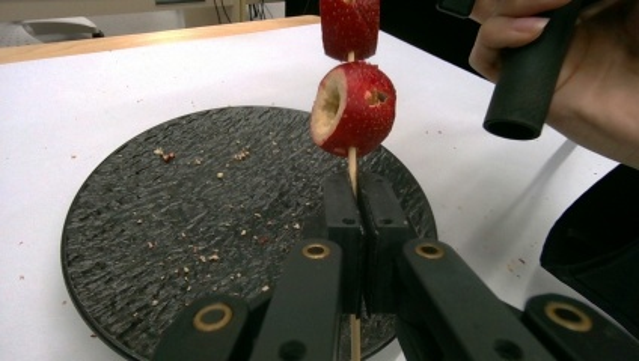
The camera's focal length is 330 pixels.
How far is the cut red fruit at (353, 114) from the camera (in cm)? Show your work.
True size ~ 2.4 cm
Edge pixels: (353, 62), (353, 146)
Size in the image = 146 - 62 = 84 px
Distance from the camera = focal length * true size / size in the image = 330 * 2.4 / 84 = 9.4 cm
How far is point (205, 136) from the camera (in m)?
0.244
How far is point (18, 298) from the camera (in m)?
0.156
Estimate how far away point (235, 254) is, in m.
0.181
